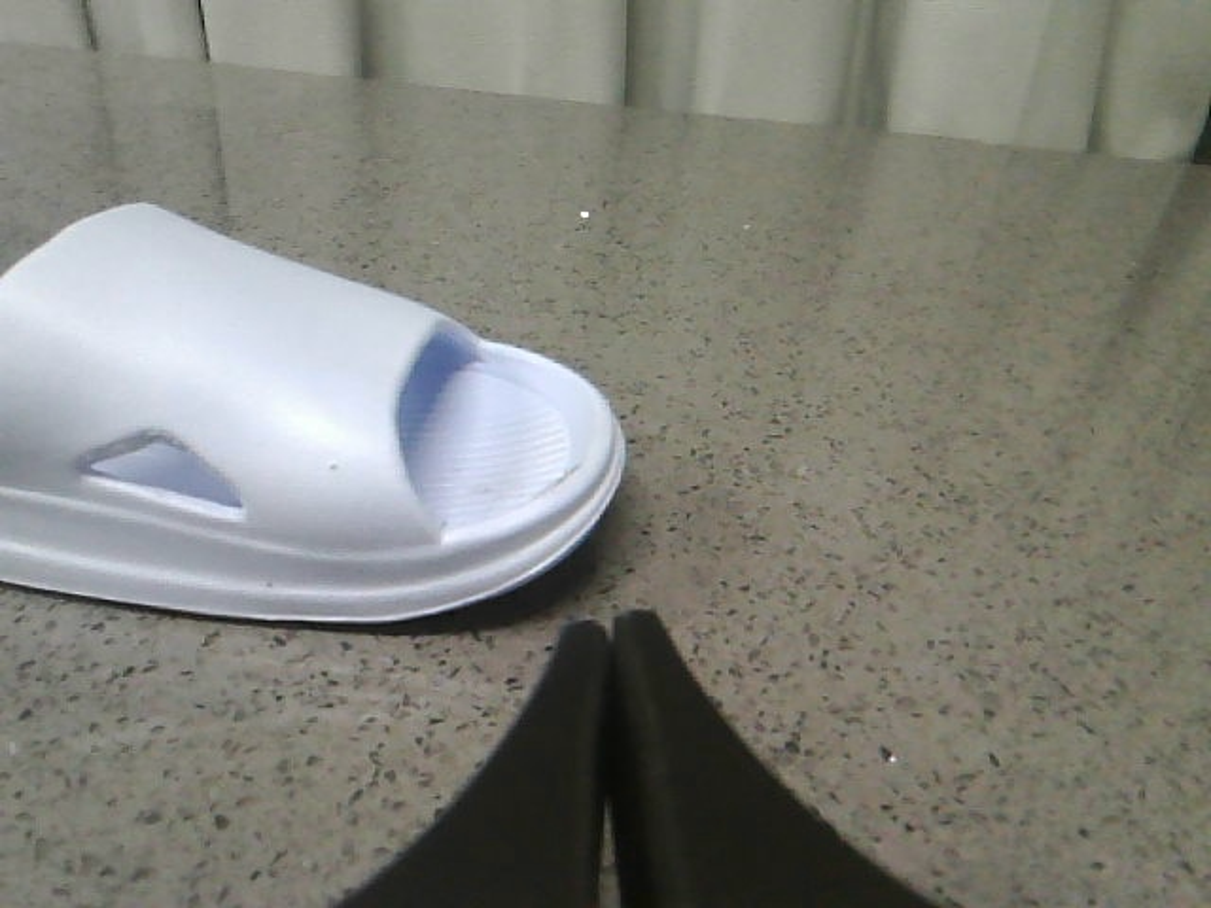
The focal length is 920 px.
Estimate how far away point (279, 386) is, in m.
0.184
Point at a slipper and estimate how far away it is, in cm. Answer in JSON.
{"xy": [265, 454], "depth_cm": 17.8}
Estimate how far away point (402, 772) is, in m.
0.165
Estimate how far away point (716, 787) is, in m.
0.076
